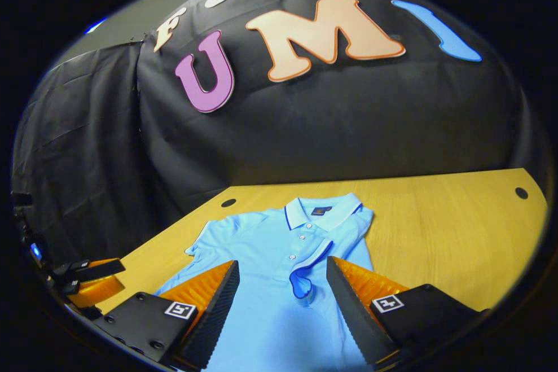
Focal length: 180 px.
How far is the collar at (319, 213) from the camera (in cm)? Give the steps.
Real span ~ 14.9 cm
Edge pixels: (285, 216), (356, 210)
Span in the image = sqrt((356 - 285)**2 + (216 - 210)**2) = 71 px
Depth = focal length * real span / span in the image = 180 * 14.9 / 71 = 37.8 cm
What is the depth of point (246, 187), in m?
0.65
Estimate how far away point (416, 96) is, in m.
0.27
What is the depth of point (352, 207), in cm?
34.1
